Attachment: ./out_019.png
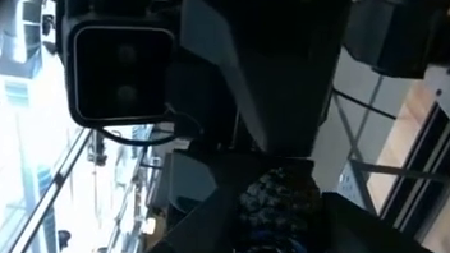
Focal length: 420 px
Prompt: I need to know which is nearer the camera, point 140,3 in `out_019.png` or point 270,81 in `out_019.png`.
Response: Of point 140,3 in `out_019.png` and point 270,81 in `out_019.png`, nearest the camera position is point 270,81 in `out_019.png`.

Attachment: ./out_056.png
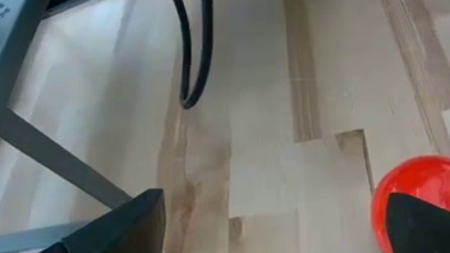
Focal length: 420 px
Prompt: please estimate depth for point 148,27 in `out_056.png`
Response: The depth of point 148,27 in `out_056.png` is 40.9 cm.

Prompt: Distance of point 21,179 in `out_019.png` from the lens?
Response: Point 21,179 in `out_019.png` lies at roughly 414.3 cm from the camera.

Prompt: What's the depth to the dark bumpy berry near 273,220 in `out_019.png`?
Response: The distance from the camera to the dark bumpy berry near 273,220 in `out_019.png` is 8.9 cm.

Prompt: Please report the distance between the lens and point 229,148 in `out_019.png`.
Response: From where the picture was taken, point 229,148 in `out_019.png` is about 18.2 cm away.

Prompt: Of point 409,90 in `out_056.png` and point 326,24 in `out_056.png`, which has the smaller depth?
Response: Out of point 409,90 in `out_056.png` and point 326,24 in `out_056.png`, closest to the camera is point 409,90 in `out_056.png`.

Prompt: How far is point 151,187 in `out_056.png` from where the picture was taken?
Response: Point 151,187 in `out_056.png` appears at a camera distance of 29.4 cm.

